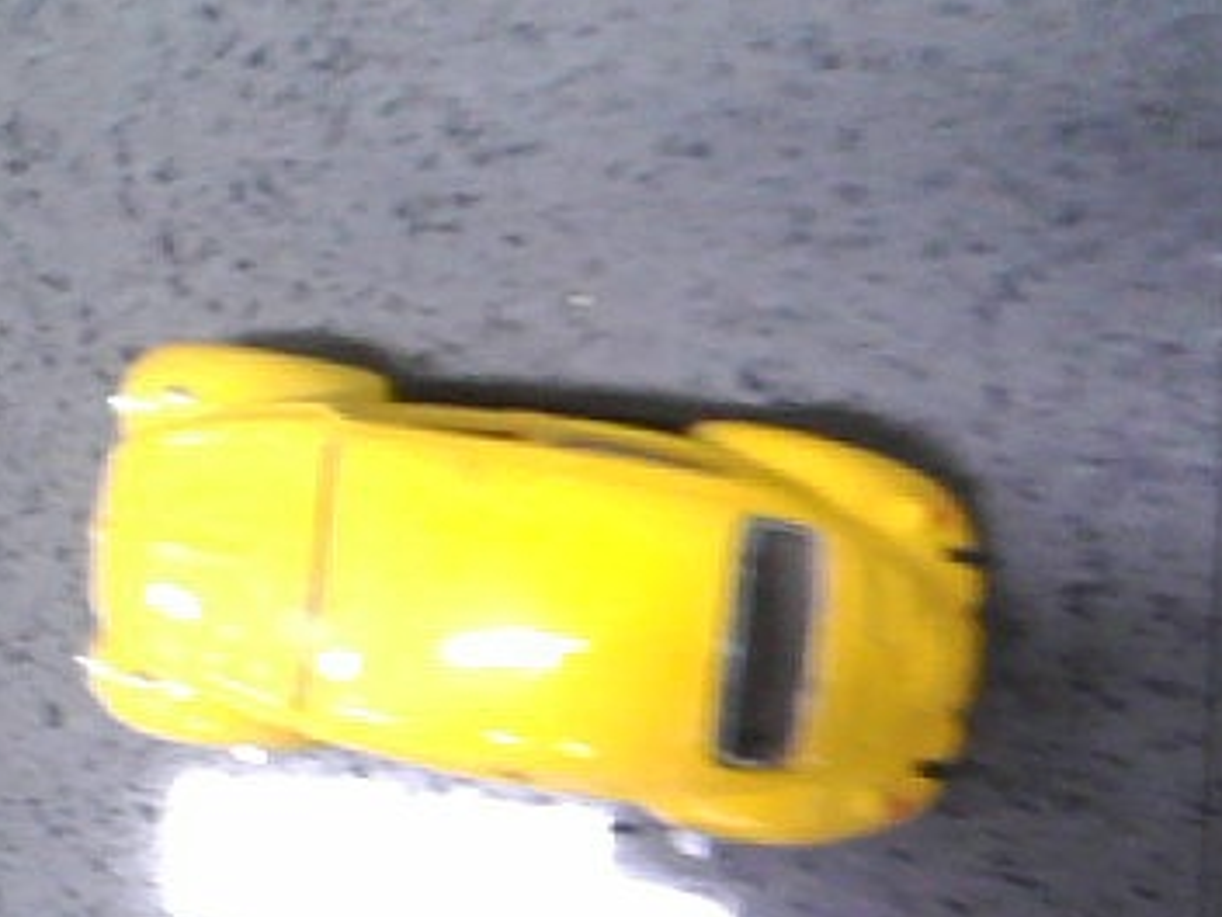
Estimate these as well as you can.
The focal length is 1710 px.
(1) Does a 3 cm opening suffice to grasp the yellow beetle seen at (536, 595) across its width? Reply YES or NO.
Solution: NO.
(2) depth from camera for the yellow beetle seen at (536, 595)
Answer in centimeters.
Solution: Its depth is about 18.0 cm.
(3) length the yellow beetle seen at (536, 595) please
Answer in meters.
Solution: 0.105 m end to end.
